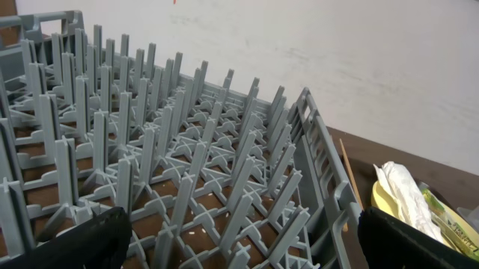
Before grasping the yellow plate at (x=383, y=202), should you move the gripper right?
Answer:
yes
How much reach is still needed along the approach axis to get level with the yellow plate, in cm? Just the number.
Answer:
24.3
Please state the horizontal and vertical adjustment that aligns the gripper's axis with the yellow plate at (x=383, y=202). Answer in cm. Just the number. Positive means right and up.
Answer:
(23.8, -20.7)
